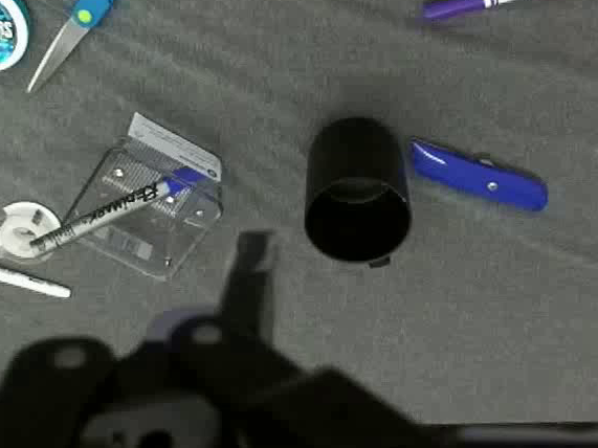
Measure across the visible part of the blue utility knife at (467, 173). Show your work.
Physical size ≈ 13.3 cm
Edges: (411, 156), (548, 199)
Size in pixels = √((548 − 411)² + (199 − 156)²) = 144 px
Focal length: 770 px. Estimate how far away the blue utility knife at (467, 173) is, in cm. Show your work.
Distance from the camera = focal length × physical size ÷ size in pixels = 770 × 13.3 ÷ 144 = 71.1 cm
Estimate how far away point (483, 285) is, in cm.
76.4
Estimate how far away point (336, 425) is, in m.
0.088
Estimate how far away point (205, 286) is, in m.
0.763
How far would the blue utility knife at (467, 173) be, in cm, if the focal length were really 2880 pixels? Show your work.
Distance from the camera = focal length × physical size ÷ size in pixels = 2880 × 13.3 ÷ 144 = 266.0 cm
